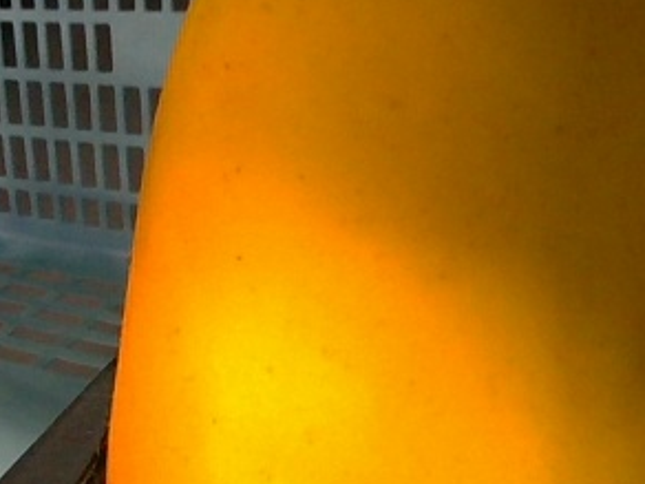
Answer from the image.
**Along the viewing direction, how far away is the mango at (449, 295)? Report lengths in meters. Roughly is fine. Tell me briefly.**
The camera sees the mango at (449, 295) at a depth of 0.06 m.

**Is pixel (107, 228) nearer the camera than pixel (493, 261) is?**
no

